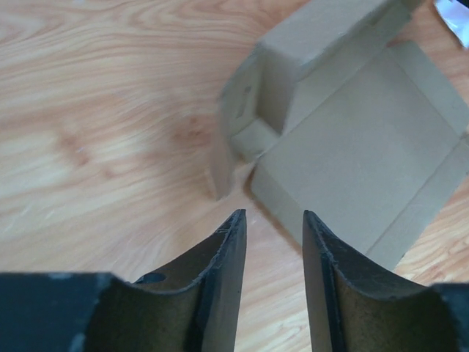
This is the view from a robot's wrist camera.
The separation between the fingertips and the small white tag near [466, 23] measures 38.0 centimetres.
